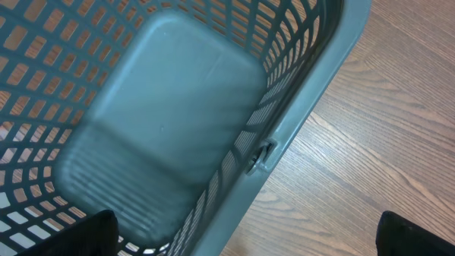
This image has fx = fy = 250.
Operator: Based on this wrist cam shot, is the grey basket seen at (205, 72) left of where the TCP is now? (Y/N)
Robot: Y.
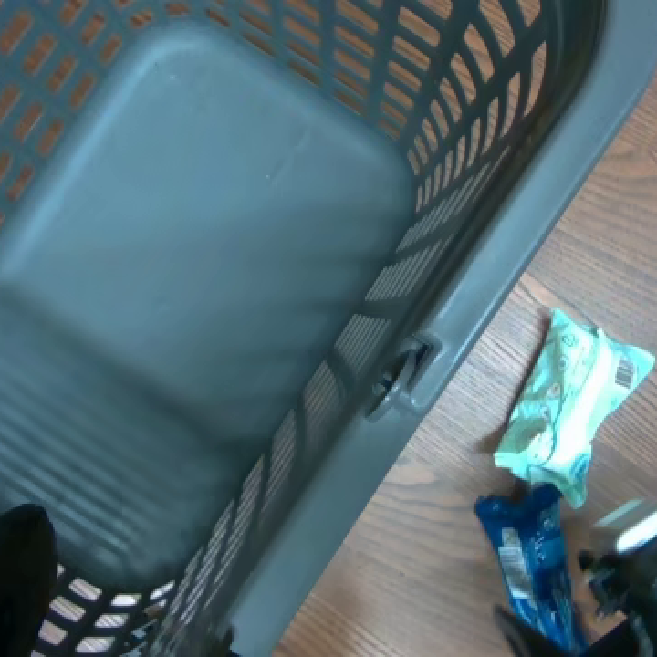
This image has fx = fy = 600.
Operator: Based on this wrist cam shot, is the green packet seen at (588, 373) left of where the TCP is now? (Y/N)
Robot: N.
